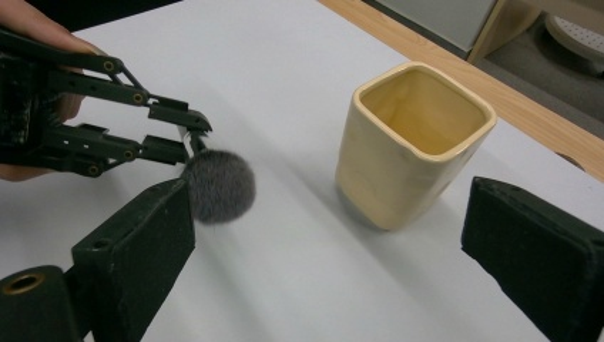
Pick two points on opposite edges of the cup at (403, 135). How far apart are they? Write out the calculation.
Real size ≈ 12.7 cm
Opposite edges: (351, 202), (449, 78)
Apparent size = √((449 − 351)² + (202 − 78)²) = 158 px
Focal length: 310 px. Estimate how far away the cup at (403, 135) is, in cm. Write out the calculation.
Depth = focal length × real size / apparent size = 310 × 12.7 / 158 = 24.9 cm
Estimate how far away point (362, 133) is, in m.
0.216
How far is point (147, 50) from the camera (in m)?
0.420
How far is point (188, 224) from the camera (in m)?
0.087
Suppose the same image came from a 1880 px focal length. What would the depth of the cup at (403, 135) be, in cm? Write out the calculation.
Depth = focal length × real size / apparent size = 1880 × 12.7 / 158 = 151.1 cm
